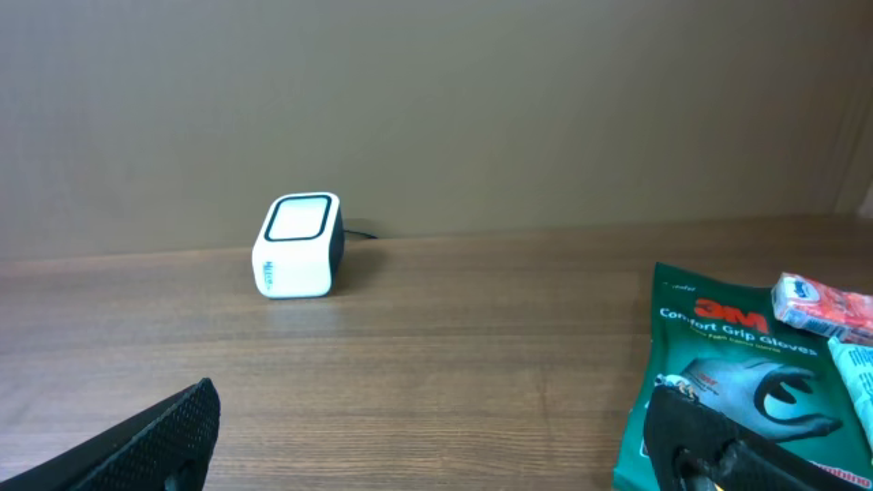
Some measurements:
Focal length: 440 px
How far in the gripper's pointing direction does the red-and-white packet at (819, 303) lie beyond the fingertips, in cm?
Approx. 25.1 cm
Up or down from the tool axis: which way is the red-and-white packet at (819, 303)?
Down
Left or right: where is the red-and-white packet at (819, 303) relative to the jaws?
Right
